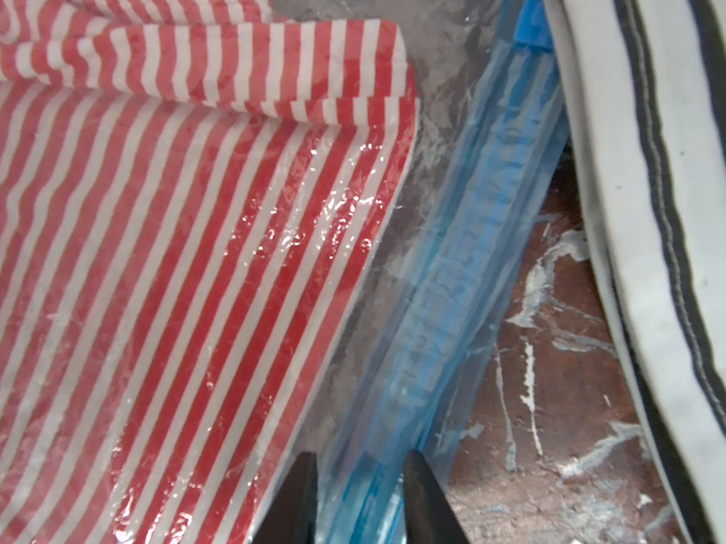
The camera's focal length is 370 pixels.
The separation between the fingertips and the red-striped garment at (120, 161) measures 109mm.
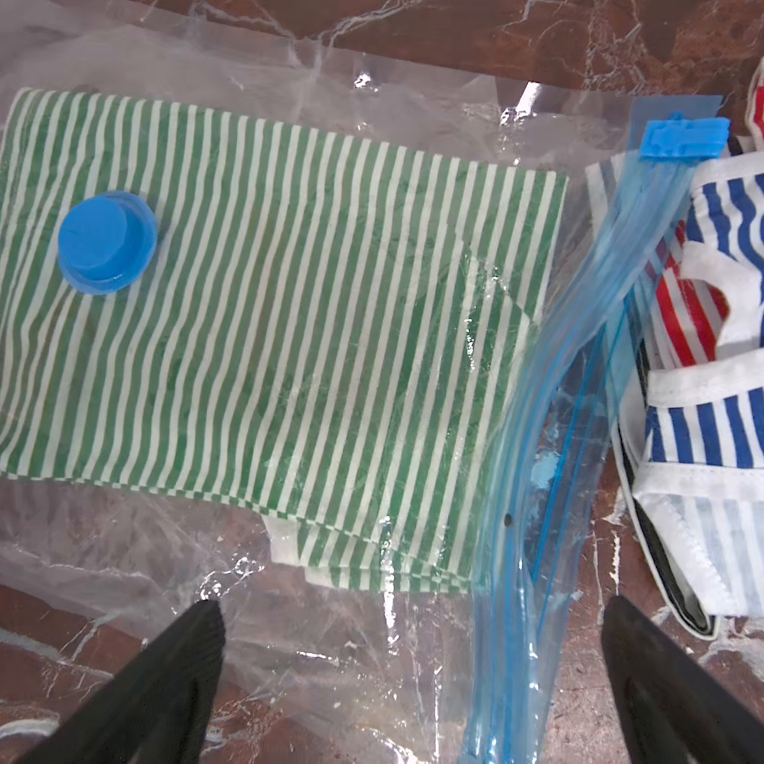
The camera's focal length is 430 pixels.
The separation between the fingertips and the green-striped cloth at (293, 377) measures 144mm.
